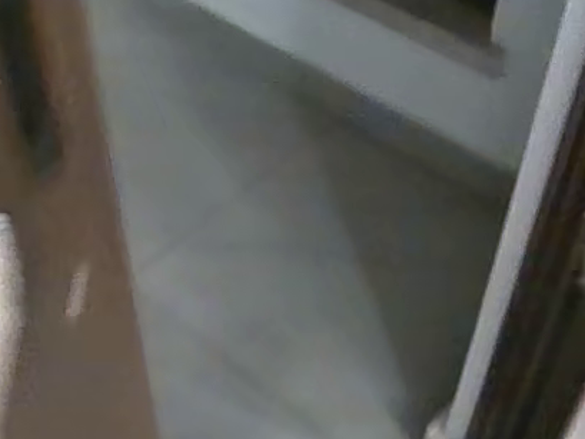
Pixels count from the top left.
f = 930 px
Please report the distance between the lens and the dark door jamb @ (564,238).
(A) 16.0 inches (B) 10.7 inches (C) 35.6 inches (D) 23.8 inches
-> (C)
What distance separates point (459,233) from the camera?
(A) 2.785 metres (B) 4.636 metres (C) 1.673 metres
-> (C)
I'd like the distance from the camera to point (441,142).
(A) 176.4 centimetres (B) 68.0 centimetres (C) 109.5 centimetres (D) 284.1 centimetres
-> (A)
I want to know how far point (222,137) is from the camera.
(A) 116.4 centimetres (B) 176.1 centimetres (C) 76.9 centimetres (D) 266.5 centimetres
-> (B)
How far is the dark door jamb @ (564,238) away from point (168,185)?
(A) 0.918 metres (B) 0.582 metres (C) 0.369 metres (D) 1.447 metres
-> (A)
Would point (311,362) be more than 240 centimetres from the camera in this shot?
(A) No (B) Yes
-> (A)
